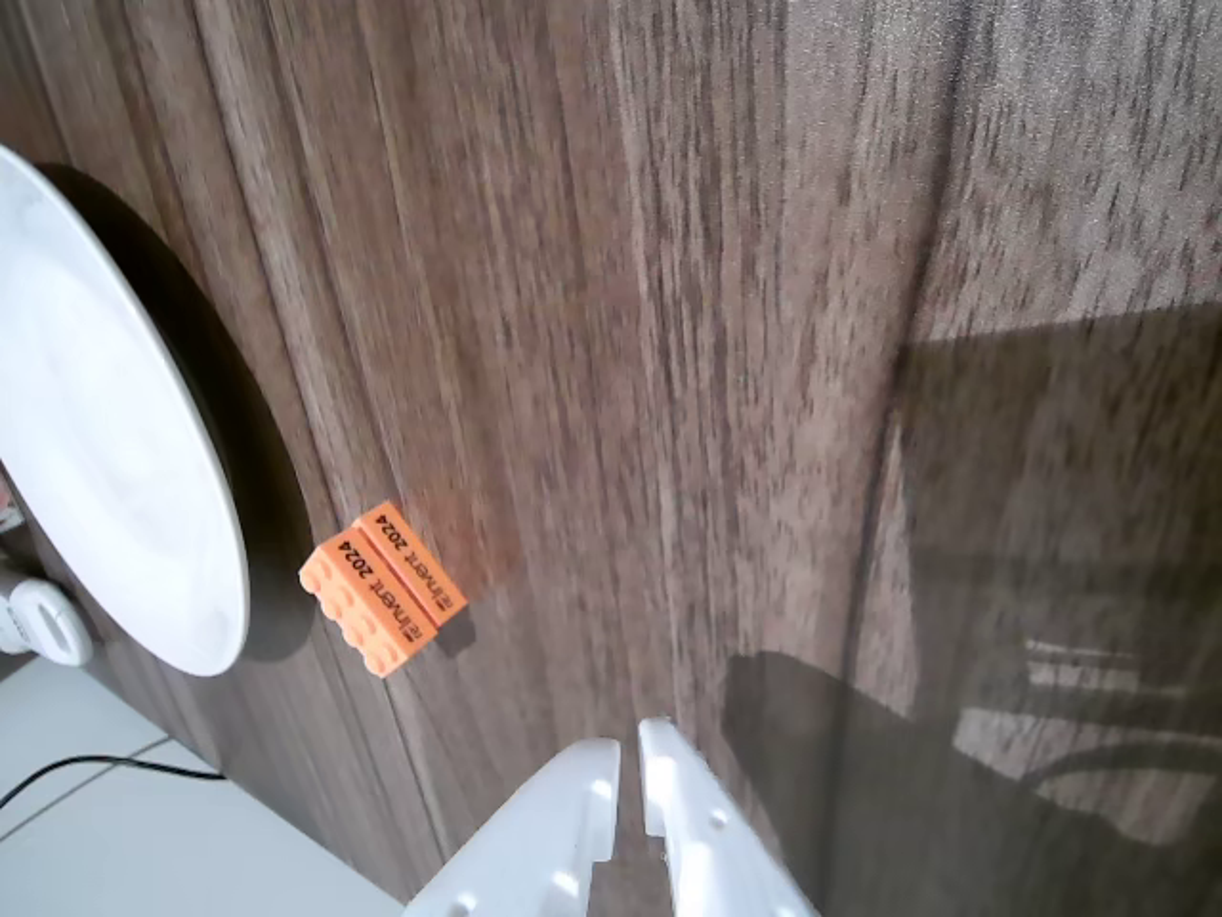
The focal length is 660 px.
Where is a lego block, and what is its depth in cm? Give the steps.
Pixel: (358, 591)
Opposite edges: (320, 544), (408, 658)
Size in pixels = sqrt((408 - 320)**2 + (658 - 544)**2) = 144 px
Real size ~ 3.5 cm
Distance = focal length * real size / size in pixels = 660 * 3.5 / 144 = 16.0 cm
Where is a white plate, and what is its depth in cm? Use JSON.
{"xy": [107, 457], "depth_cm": 26.8}
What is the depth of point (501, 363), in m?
0.13
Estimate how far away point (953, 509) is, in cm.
9.5
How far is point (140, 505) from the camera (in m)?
0.27
